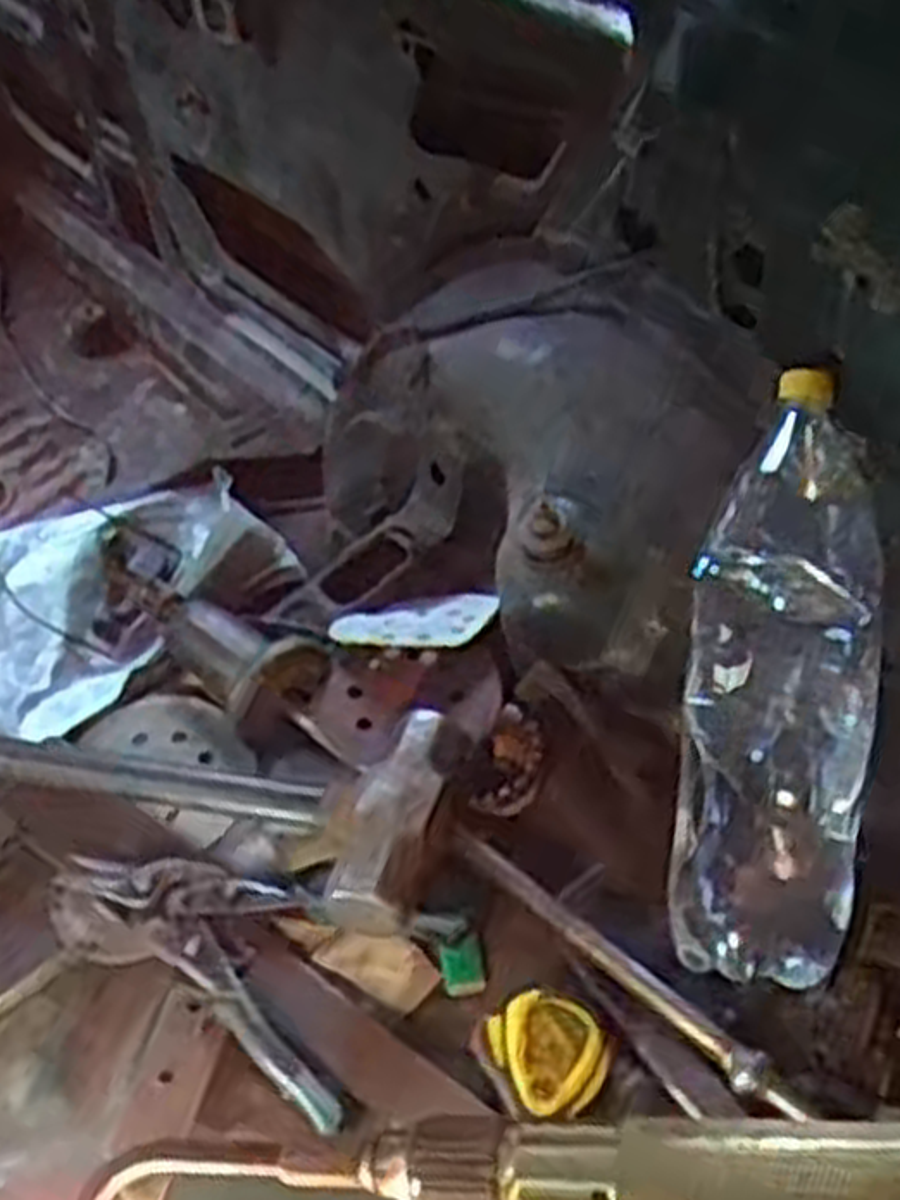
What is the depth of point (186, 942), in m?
0.749
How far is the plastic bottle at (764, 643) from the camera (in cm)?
77.2
